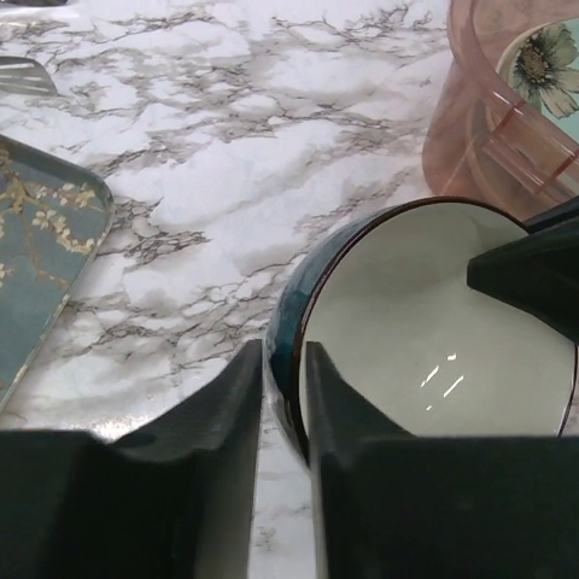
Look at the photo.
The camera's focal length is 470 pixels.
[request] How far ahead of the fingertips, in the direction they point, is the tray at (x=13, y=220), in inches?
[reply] 8 in
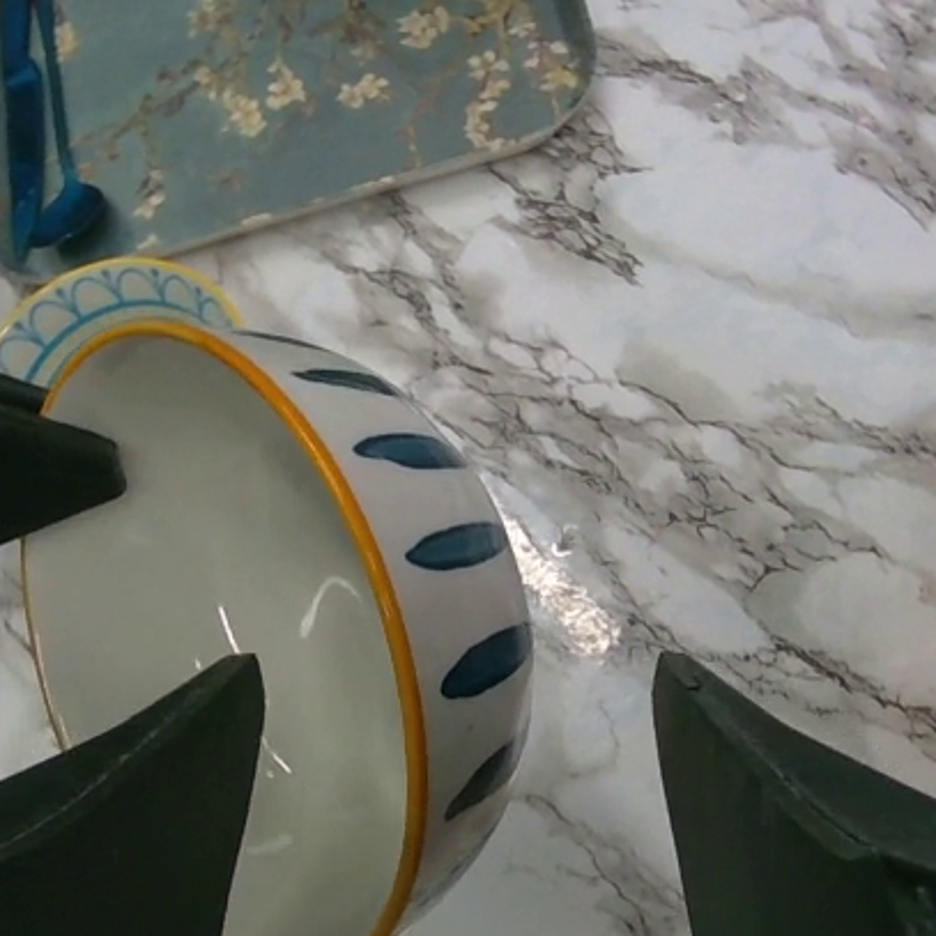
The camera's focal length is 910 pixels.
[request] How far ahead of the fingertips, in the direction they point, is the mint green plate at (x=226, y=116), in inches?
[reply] 15 in
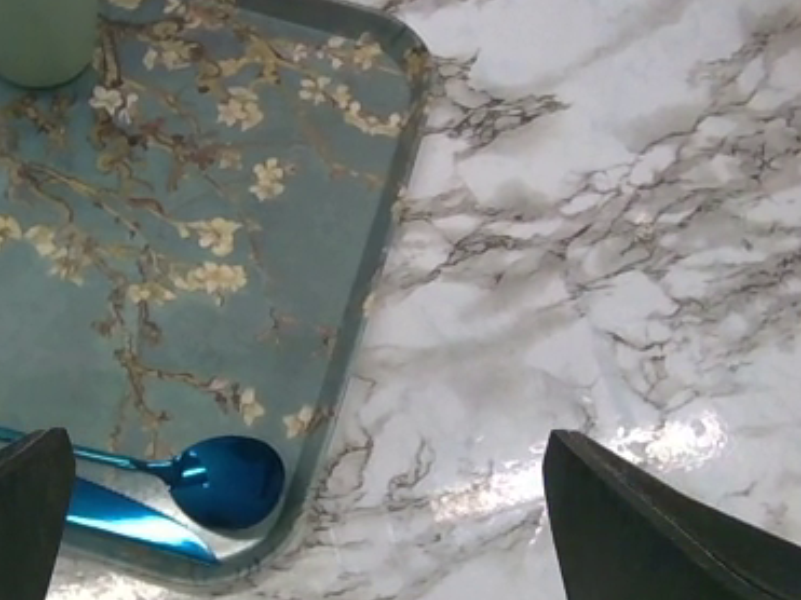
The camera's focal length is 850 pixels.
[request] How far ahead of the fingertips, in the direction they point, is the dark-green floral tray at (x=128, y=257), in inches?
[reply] 8 in
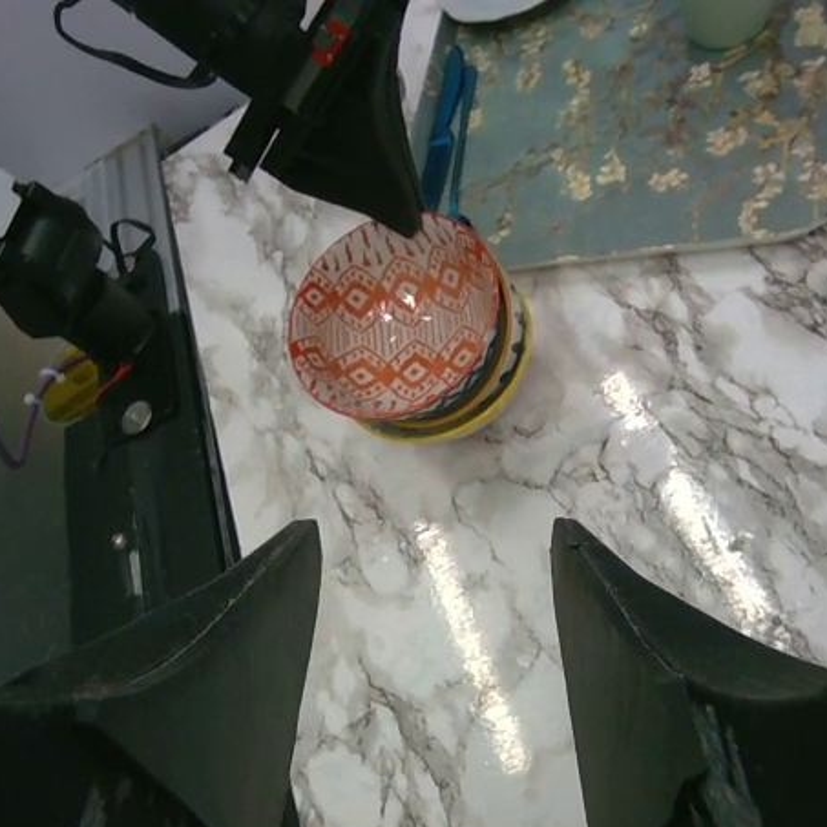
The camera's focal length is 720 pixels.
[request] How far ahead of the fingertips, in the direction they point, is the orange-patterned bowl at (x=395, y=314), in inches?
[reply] 10 in
